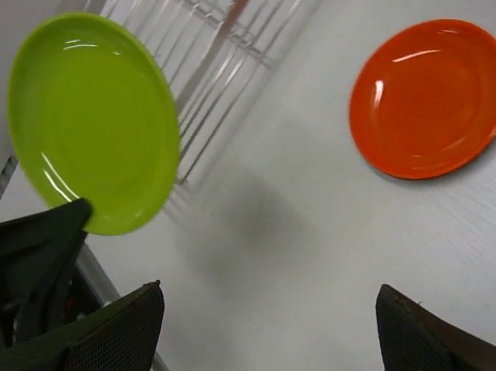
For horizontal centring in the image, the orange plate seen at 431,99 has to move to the left.
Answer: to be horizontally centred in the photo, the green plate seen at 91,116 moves right.
